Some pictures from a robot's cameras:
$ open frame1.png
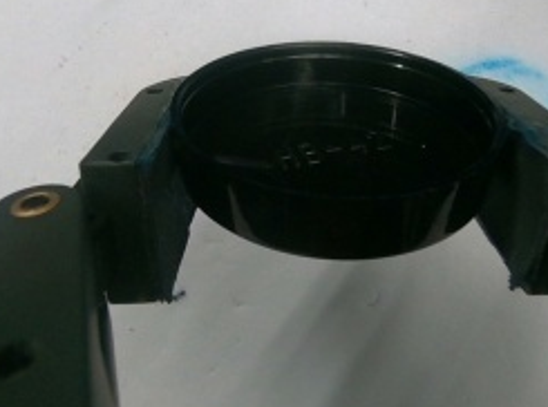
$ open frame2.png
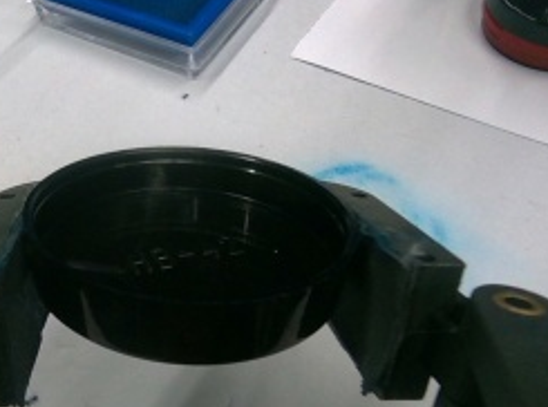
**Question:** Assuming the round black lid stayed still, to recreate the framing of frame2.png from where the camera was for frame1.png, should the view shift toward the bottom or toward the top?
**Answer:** Toward the top

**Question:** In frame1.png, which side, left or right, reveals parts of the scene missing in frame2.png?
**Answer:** Left

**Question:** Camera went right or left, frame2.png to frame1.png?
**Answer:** Left

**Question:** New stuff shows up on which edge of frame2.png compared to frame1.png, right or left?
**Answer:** Right

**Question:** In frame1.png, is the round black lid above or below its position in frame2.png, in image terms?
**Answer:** Above

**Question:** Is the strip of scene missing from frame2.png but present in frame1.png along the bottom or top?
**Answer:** Bottom

